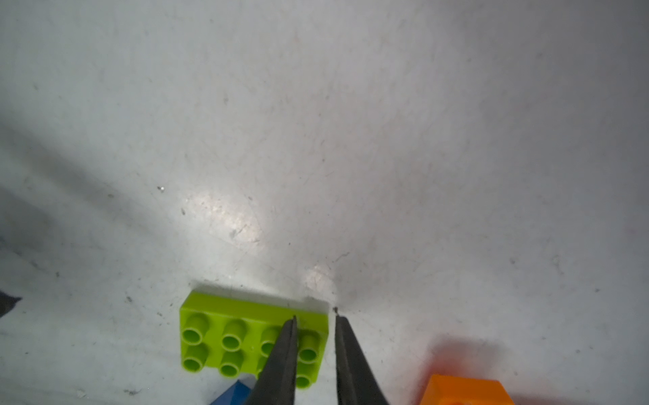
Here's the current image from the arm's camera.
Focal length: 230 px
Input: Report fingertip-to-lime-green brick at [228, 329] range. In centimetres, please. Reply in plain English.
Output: The gap from the gripper tips to the lime-green brick is around 3.8 cm.
